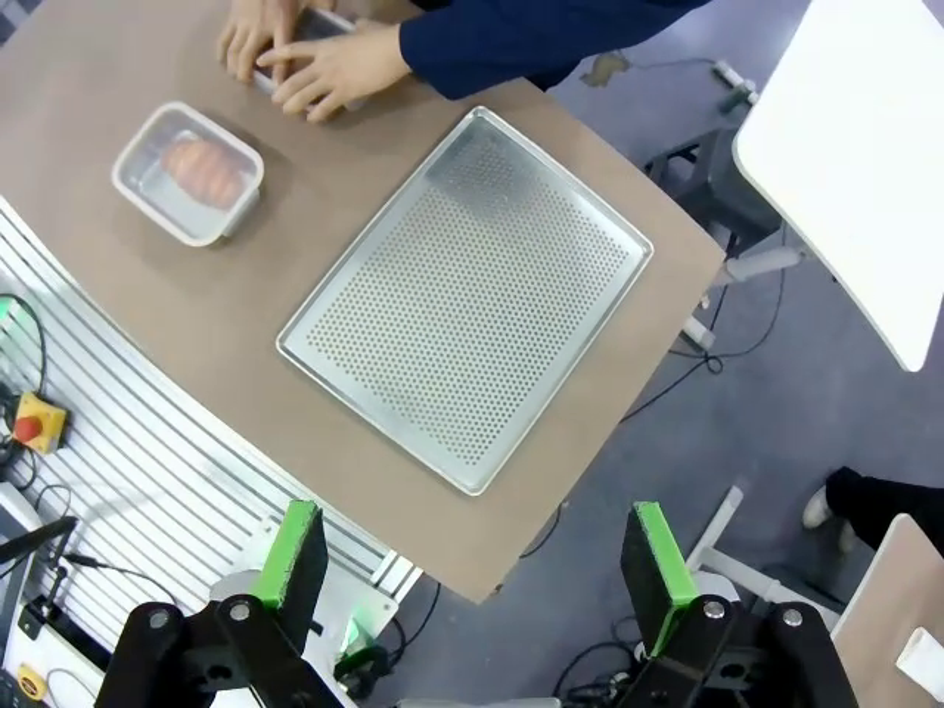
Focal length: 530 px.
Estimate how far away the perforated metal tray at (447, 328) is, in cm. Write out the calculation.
Physical size ≈ 40.8 cm
Opposite edges: (371, 424), (568, 173)
Apparent size = √((568 - 371)² + (424 - 173)²) = 319 px
Depth = focal length · physical size / apparent size = 530 · 40.8 / 319 = 67.8 cm
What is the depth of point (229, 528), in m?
0.722
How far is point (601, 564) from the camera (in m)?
1.604
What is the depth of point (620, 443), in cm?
162.4
